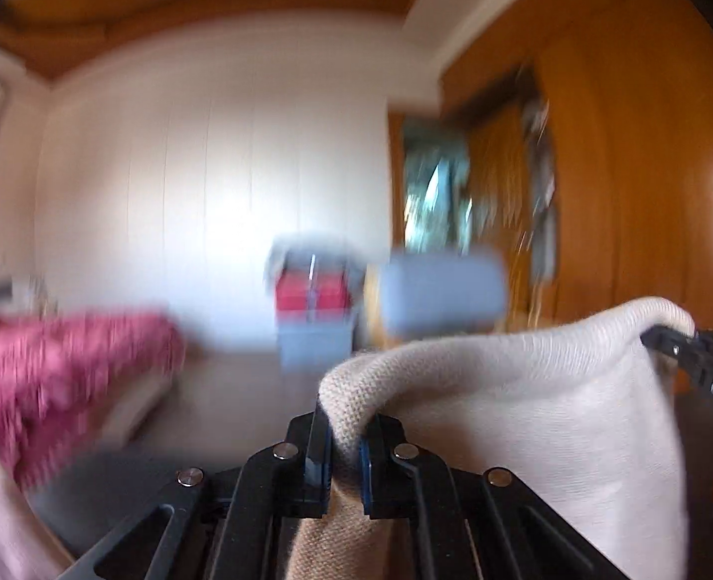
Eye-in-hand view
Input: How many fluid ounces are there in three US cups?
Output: Three US cups hold 24 US fluid ounces.
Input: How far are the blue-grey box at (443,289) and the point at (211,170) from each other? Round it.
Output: 2.2 m
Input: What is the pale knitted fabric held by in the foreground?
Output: The pale fabric is held between the black jaws of the gripper.
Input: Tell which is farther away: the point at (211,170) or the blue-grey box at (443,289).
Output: the point at (211,170)
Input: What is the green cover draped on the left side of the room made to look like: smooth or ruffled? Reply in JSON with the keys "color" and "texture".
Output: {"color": "pink, not green", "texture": "ruffled"}
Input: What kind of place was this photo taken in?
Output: It was taken indoors, in a room with pale walls and brown wooden panels on the right.
